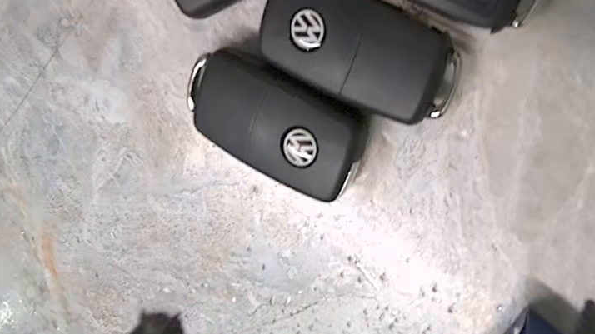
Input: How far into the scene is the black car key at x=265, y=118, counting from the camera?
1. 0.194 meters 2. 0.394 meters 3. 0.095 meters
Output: 1. 0.194 meters
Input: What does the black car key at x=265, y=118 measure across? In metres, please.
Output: 0.032 meters.
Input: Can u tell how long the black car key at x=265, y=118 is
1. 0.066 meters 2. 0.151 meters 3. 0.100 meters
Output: 1. 0.066 meters
